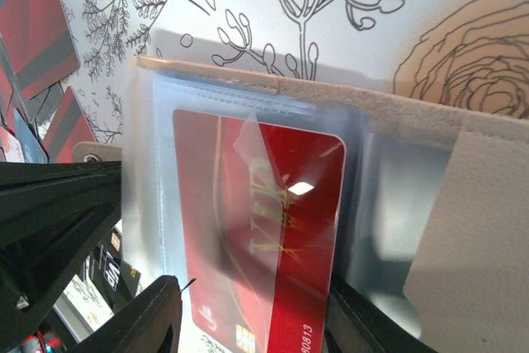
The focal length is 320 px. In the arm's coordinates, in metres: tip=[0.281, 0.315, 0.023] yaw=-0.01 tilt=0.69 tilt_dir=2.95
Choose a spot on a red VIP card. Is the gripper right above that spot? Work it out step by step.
Red VIP card: pixel (261, 170)
Going straight down, the gripper lands at: (257, 287)
Error right in the image ≈ 0.001 m
Error up in the image ≈ 0.037 m
Image right, in the arm's axes = (cos(yaw), sin(yaw)) = (cos(-0.01), sin(-0.01)) = (1.000, -0.010)
Image up, in the arm's axes = (-sin(yaw), cos(yaw)) = (0.010, 1.000)
Move = error right × image right + error up × image up = 0.001 × (1.000, -0.010) + 0.037 × (0.010, 1.000) = (0.001, 0.037) m
Target = tip + move = (0.281, 0.315) + (0.001, 0.037) = (0.282, 0.352) m
Length of the move = √(0.001² + 0.037²) = 0.037 m
Lined up (within 0.02 m)? 0.037 ≥ 0.02, so no
